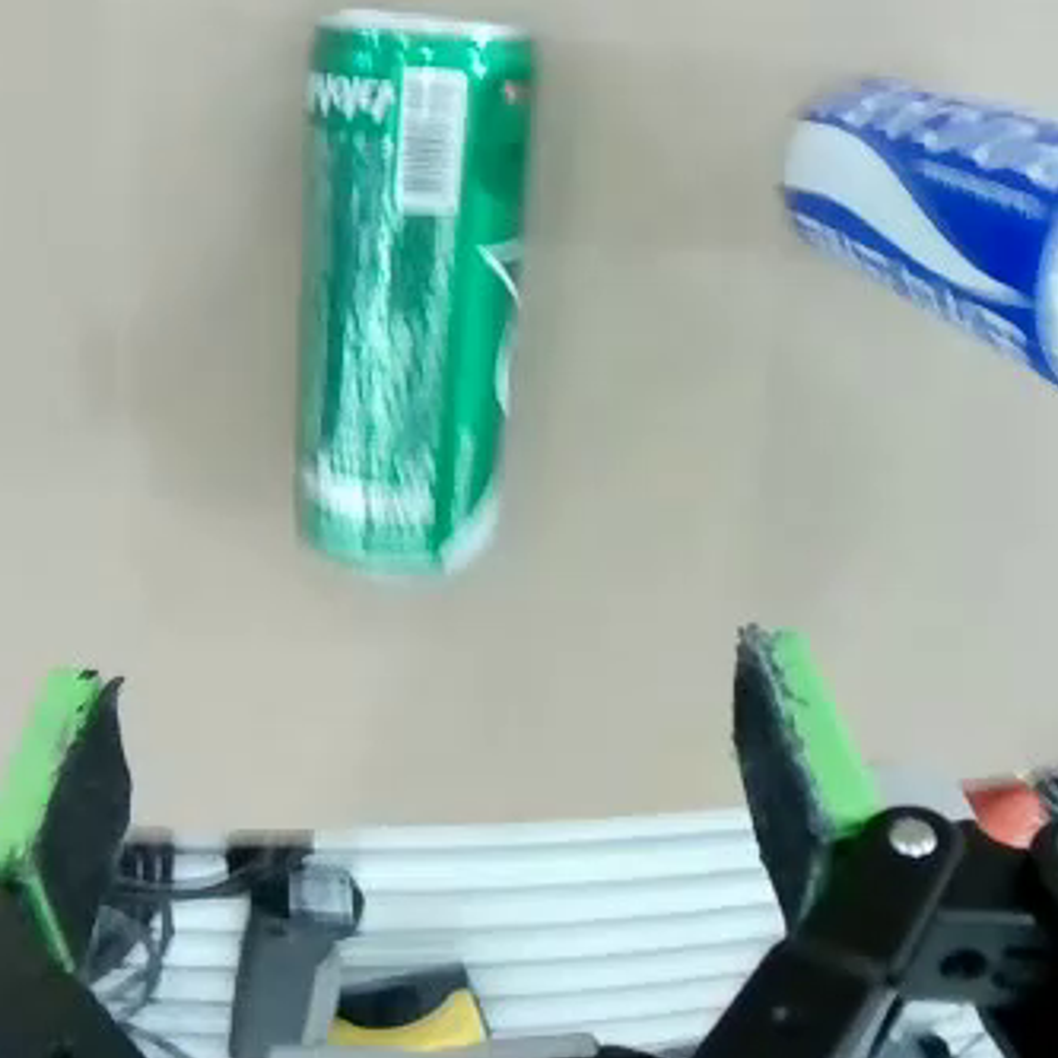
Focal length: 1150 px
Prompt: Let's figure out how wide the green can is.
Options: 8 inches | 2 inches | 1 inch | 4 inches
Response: 2 inches

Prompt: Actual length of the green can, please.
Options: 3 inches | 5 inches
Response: 5 inches

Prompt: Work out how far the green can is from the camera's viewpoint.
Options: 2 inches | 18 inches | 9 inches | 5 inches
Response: 9 inches

